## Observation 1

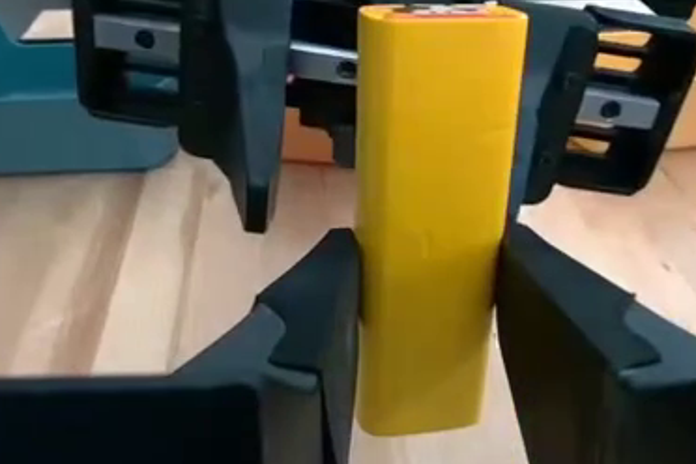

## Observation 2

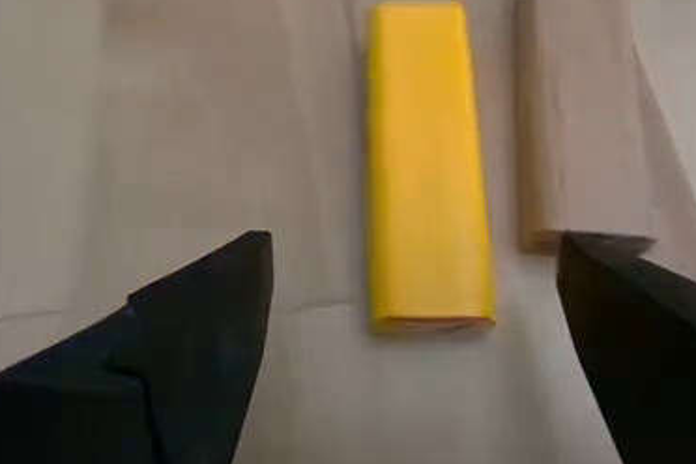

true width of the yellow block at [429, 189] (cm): 2.4
